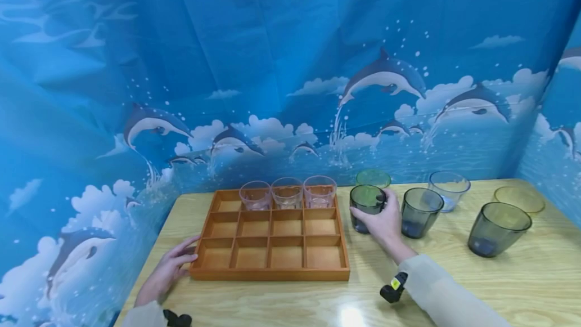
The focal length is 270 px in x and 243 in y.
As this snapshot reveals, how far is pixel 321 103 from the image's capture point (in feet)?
2.076

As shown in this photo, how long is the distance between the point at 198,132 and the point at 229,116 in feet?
0.344

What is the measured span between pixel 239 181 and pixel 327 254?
34.7 centimetres

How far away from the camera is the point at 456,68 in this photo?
61.8 centimetres

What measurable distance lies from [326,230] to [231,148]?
346mm

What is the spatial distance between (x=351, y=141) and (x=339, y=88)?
0.526ft

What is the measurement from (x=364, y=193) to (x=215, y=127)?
422 mm

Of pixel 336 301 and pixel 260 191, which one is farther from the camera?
pixel 260 191

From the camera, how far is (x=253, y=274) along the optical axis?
558 millimetres

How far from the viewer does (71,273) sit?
1.371 feet

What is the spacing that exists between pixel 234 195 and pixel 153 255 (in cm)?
27.2

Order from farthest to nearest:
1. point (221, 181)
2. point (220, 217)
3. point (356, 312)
point (221, 181)
point (220, 217)
point (356, 312)

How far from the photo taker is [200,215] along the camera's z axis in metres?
0.747

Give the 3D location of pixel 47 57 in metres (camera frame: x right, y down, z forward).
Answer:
(-0.377, -0.182, 0.389)

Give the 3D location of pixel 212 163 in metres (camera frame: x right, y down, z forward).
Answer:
(-0.227, 0.000, 0.760)

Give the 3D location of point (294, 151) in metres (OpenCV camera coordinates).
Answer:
(0.009, -0.035, 0.735)

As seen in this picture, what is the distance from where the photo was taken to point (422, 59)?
60.7 centimetres

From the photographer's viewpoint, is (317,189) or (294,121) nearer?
(294,121)

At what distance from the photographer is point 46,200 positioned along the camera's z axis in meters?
0.391

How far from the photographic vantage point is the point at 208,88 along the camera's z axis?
2.078ft

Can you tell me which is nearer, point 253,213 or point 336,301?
point 336,301

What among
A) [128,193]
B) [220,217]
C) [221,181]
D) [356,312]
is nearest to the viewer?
[356,312]

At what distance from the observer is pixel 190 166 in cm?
77.9
